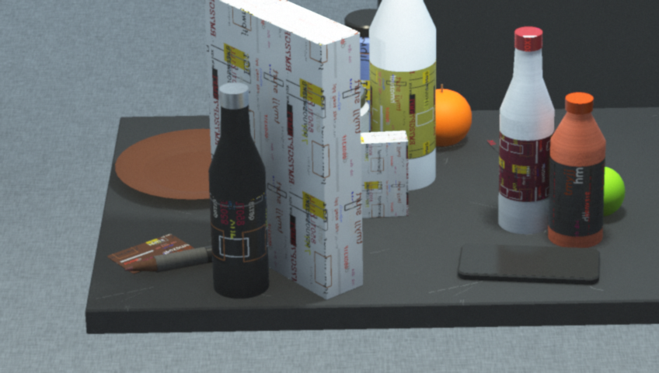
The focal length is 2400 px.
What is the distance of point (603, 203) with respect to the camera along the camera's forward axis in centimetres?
264.3

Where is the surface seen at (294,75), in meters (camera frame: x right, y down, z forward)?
(-0.036, -0.114, 2.470)

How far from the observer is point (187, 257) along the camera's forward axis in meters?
2.608

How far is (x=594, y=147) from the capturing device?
2595 mm

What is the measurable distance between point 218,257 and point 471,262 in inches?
10.94

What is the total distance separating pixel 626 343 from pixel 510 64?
88.7 cm

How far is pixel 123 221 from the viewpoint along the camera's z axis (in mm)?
2723

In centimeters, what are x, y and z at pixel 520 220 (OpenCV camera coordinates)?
(21.3, 3.8, 266.9)

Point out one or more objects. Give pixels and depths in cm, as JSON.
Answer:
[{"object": "phone", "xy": [529, 263], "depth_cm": 259.4}]

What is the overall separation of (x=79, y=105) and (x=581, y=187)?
99.42 inches

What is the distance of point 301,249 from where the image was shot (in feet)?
8.377

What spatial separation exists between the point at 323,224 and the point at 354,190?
4.9 centimetres

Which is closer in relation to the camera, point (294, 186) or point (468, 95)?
point (294, 186)

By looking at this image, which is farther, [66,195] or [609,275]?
[66,195]

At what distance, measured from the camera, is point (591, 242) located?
264.3 cm

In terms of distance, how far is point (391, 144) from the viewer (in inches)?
105.55

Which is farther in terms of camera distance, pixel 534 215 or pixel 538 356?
pixel 538 356

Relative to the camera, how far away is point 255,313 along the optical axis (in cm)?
253.6
